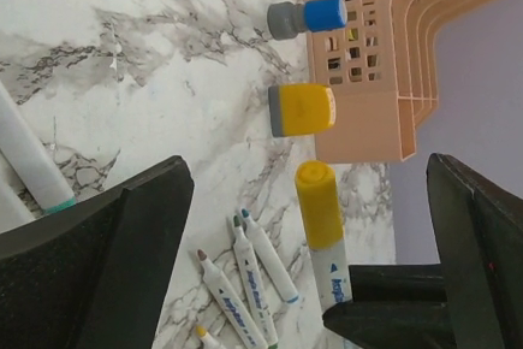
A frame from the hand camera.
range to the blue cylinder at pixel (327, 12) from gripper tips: 26 centimeters
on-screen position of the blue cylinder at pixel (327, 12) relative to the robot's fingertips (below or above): above
